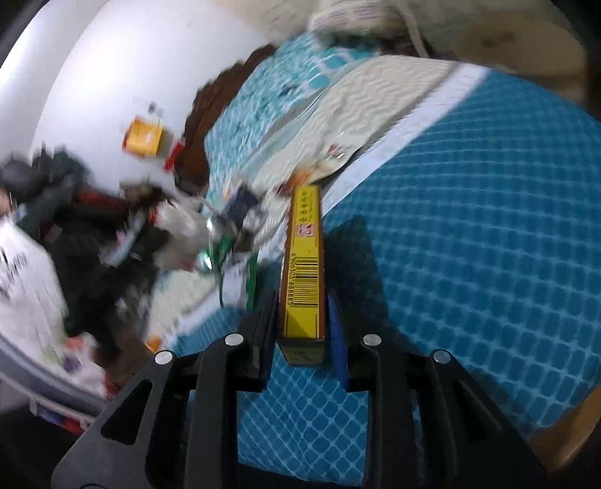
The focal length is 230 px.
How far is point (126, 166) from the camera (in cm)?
189.3
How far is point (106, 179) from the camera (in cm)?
184.9
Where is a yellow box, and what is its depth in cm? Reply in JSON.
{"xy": [303, 271], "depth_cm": 12.5}
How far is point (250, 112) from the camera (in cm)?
156.1
